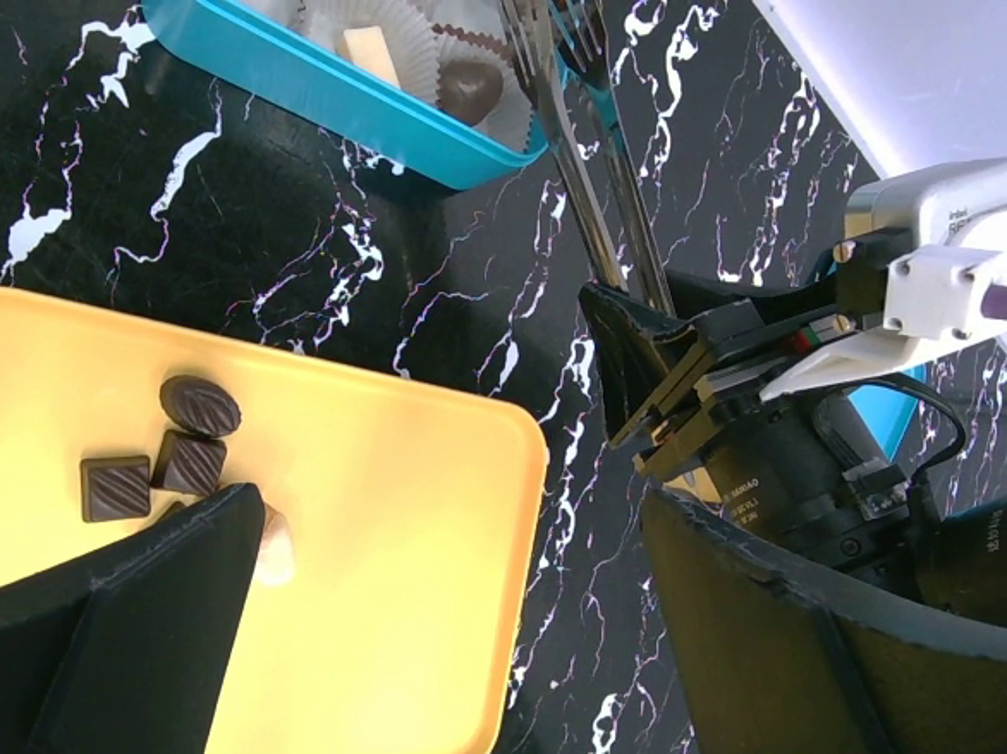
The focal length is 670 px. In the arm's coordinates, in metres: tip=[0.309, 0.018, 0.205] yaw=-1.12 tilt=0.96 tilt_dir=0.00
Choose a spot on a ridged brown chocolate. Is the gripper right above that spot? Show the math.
Ridged brown chocolate: at (195, 402)
Where the gripper would land: (234, 443)
Error right in the picture ≈ -0.019 m
Error up in the picture ≈ 0.019 m
Picture right, in the arm's axes = (cos(yaw), sin(yaw)) = (cos(-1.12), sin(-1.12)) = (0.436, -0.900)
Picture up, in the arm's axes = (-sin(yaw), cos(yaw)) = (0.900, 0.436)
Move = error right × picture right + error up × picture up = -0.019 × (0.436, -0.900) + 0.019 × (0.900, 0.436) = (0.009, 0.025) m
New position = tip + move = (0.309, 0.018) + (0.009, 0.025) = (0.318, 0.043) m
Length of the move = √(0.009² + 0.025²) = 0.027 m
Lined up (within 0.02 m)? 0.027 ≥ 0.02, so no
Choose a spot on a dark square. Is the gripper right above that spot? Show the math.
Dark square: at (115, 481)
Where the gripper would land: (234, 443)
Error right in the picture ≈ -0.051 m
Error up in the picture ≈ -0.013 m
Picture right, in the arm's axes = (cos(yaw), sin(yaw)) = (cos(-1.12), sin(-1.12)) = (0.436, -0.900)
Picture up, in the arm's axes = (-sin(yaw), cos(yaw)) = (0.900, 0.436)
Move = error right × picture right + error up × picture up = -0.051 × (0.436, -0.900) + (-0.013) × (0.900, 0.436) = (-0.034, 0.040) m
New position = tip + move = (0.309, 0.018) + (-0.034, 0.040) = (0.275, 0.058) m
Length of the move = √((-0.034)² + 0.040²) = 0.052 m
Lined up (within 0.02 m)? 0.052 ≥ 0.02, so no
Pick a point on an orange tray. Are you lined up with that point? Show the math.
Orange tray: at (363, 691)
Where the gripper would land: (234, 443)
Error right in the picture ≈ 0.069 m
Error up in the picture ≈ -0.135 m
Picture right, in the arm's axes = (cos(yaw), sin(yaw)) = (cos(-1.12), sin(-1.12)) = (0.436, -0.900)
Picture up, in the arm's axes = (-sin(yaw), cos(yaw)) = (0.900, 0.436)
Move = error right × picture right + error up × picture up = 0.069 × (0.436, -0.900) + (-0.135) × (0.900, 0.436) = (-0.091, -0.121) m
New position = tip + move = (0.309, 0.018) + (-0.091, -0.121) = (0.218, -0.103) m
Length of the move = √((-0.091)² + (-0.121)²) = 0.151 m
Lined up (within 0.02 m)? 0.151 ≥ 0.02, so no
